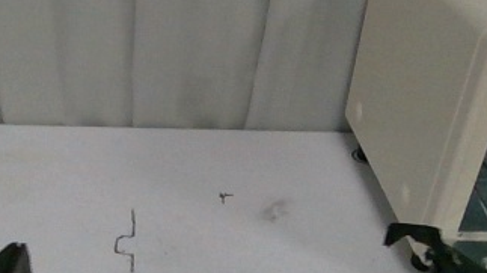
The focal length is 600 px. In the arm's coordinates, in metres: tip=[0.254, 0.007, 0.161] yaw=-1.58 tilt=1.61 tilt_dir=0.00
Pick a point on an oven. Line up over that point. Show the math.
Oven: at (434, 97)
Spot straight below the gripper: below the picture
Error right in the picture ≈ 0.172 m
Error up in the picture ≈ 0.275 m
Picture right, in the arm's axes = (cos(yaw), sin(yaw)) = (cos(-1.58), sin(-1.58)) = (-0.009, -1.000)
Picture up, in the arm's axes = (-sin(yaw), cos(yaw)) = (1.000, -0.009)
Move = error right × picture right + error up × picture up = 0.172 × (-0.009, -1.000) + 0.275 × (1.000, -0.009) = (0.273, -0.174) m
Goal = tip + move = (0.254, 0.007) + (0.273, -0.174) = (0.527, -0.167) m
Distance to move = √(0.273² + (-0.174)²) = 0.324 m
Already lined up (within 0.02 m)? 0.324 ≥ 0.02, so no
